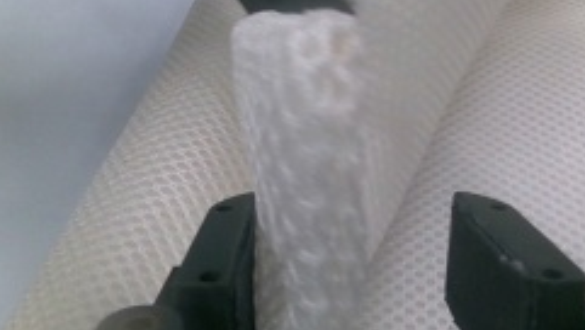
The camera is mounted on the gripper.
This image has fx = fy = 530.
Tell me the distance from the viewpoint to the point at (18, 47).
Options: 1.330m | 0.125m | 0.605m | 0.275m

0.275m

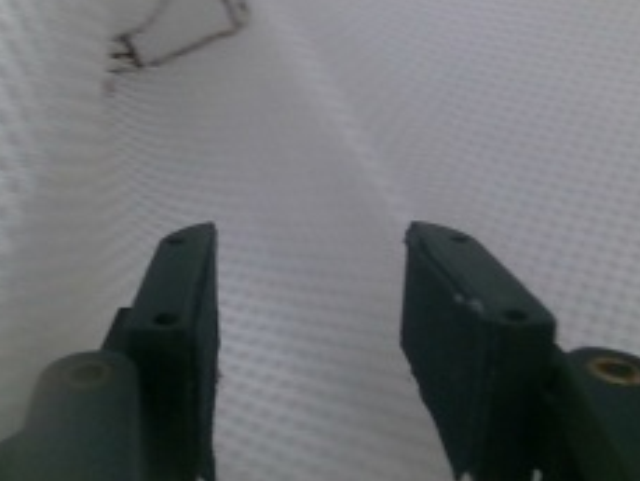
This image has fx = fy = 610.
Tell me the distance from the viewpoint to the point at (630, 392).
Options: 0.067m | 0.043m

0.067m

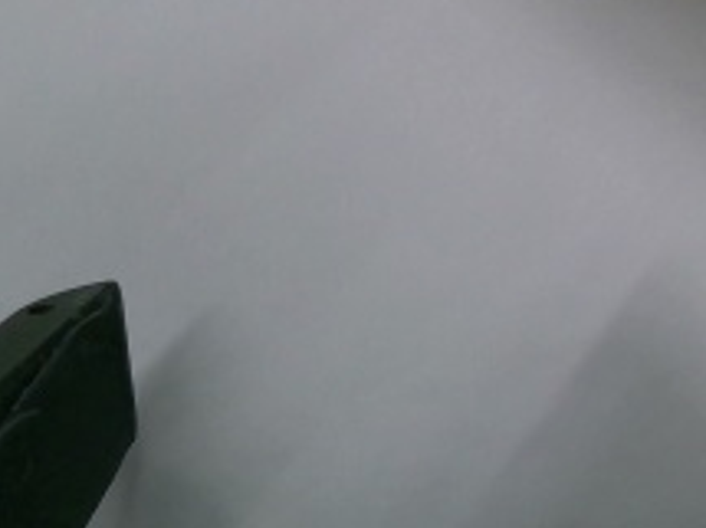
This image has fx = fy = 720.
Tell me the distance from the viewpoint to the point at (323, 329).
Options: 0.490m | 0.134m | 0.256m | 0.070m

0.134m

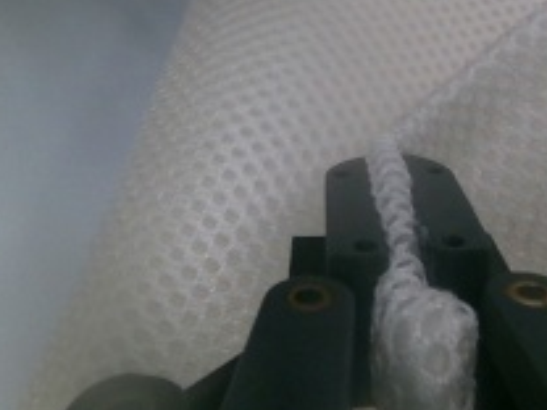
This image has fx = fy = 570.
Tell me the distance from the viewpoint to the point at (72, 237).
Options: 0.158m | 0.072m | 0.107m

0.158m

